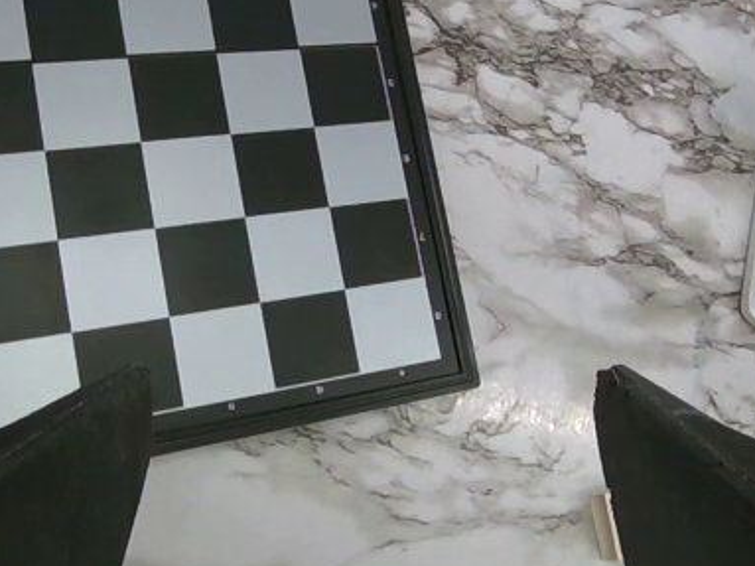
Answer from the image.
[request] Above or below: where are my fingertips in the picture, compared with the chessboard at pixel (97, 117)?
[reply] Below
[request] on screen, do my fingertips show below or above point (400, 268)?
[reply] Below
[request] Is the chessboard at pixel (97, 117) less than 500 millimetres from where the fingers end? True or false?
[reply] True
